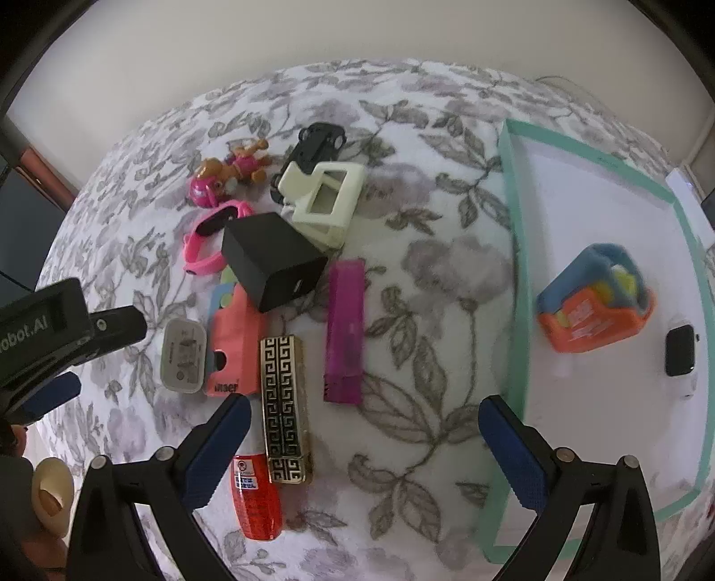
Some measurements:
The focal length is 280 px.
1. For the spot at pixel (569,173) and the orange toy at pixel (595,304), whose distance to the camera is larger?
The spot at pixel (569,173).
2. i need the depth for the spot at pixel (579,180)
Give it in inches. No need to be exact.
6in.
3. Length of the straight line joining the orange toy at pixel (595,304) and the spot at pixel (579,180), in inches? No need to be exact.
6in.
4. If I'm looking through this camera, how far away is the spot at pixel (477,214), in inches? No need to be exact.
7in.
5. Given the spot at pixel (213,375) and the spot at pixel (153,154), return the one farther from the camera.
The spot at pixel (153,154).
